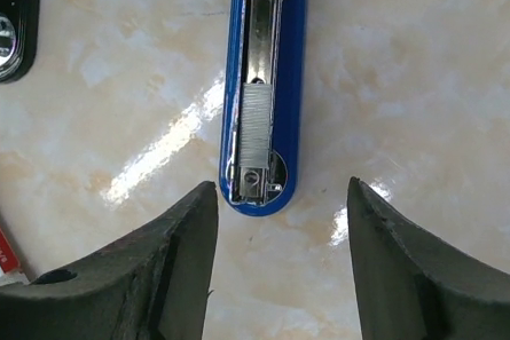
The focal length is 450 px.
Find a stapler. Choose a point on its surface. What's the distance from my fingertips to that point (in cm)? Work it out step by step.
Where the fingertips would meet: at (283, 191), depth ≈ 14.9 cm
Stapler: at (260, 141), depth ≈ 18.7 cm
Ahead = object depth − fingertip depth = 18.7 − 14.9 = 3.8 cm
Right of the fingertips ≈ -1.0 cm
Down from the fingertips ≈ -1.6 cm
Distance = √(ahead² + right² + down²) = √(3.8² + (-1.0)² + (-1.6)²) = 4.2 cm
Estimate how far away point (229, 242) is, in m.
0.222
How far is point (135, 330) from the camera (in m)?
0.066
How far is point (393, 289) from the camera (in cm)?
8.5
